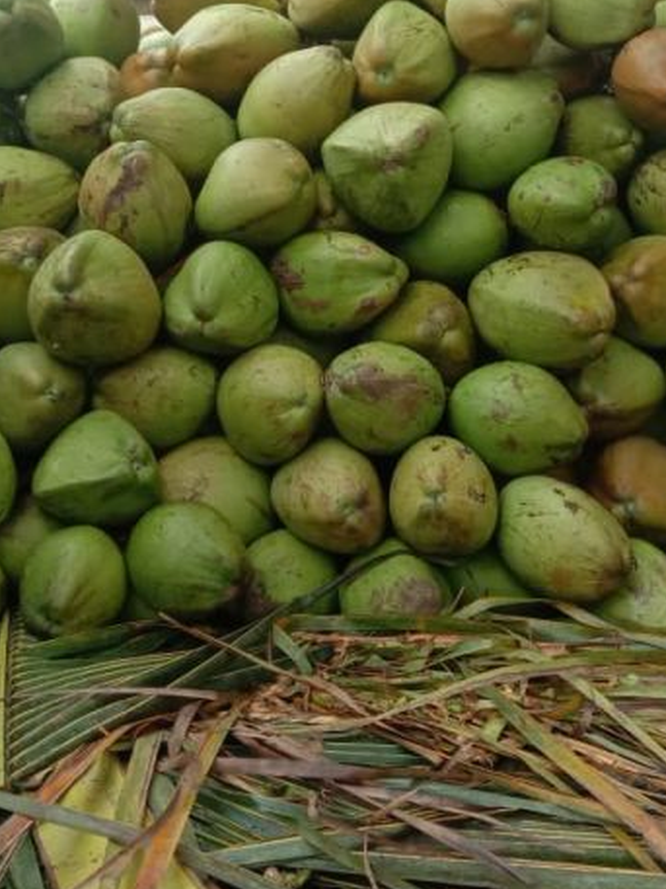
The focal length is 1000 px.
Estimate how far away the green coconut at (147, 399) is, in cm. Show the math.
Endpoints: (110, 370), (200, 434)
Physical size ≈ 27.8 cm
Size in pixels = √((200 − 110)² + (434 − 370)²) = 110 px
Distance from the camera = focal length × physical size ÷ size in pixels = 1000 × 27.8 ÷ 110 = 252.7 cm
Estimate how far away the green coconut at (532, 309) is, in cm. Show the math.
Endpoints: (468, 308), (616, 308)
Physical size ≈ 36.4 cm
Size in pixels = 616 − 468 = 148 px
Distance from the camera = focal length × physical size ÷ size in pixels = 1000 × 36.4 ÷ 148 = 245.9 cm
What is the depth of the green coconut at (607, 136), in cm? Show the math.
Endpoints: (564, 115), (642, 150)
Physical size ≈ 22.7 cm
Size in pixels = √((642 − 564)² + (150 − 115)²) = 85 px
Distance from the camera = focal length × physical size ÷ size in pixels = 1000 × 22.7 ÷ 85 = 267.1 cm
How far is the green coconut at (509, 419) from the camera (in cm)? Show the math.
Endpoints: (447, 419), (587, 419)
Physical size ≈ 33.7 cm
Size in pixels = 587 − 447 = 140 px
Distance from the camera = focal length × physical size ÷ size in pixels = 1000 × 33.7 ÷ 140 = 240.7 cm
